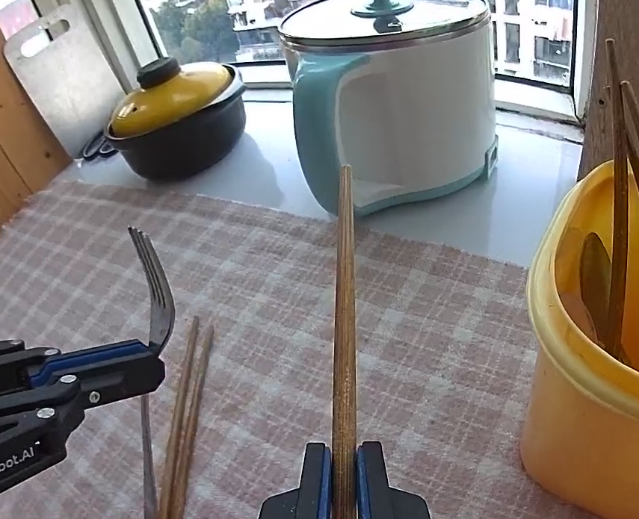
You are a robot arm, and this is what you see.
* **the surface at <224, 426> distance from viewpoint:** 27 centimeters
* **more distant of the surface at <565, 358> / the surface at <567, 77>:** The surface at <567, 77>
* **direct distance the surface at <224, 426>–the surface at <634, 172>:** 26 centimeters
